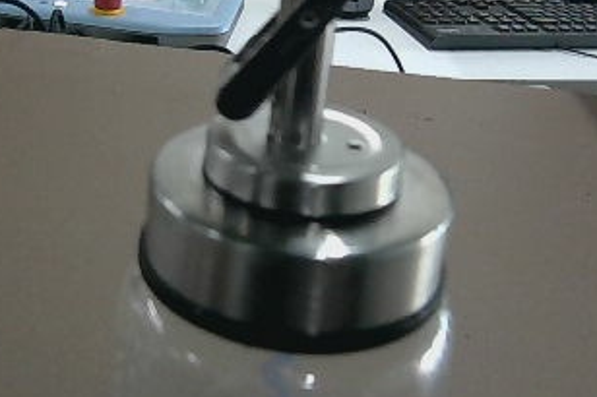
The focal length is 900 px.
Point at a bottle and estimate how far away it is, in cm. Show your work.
Position in the image: (282, 318)
Endpoints: (143, 235), (445, 244)
Span in pixels = √((445 - 143)² + (244 - 235)²) = 302 px
Physical span ≈ 5.0 cm
Depth = focal length · physical span / span in pixels = 900 · 5.0 / 302 = 14.9 cm
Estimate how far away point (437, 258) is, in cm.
14.8
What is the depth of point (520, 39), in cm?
103.7
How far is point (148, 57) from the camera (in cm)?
63.1
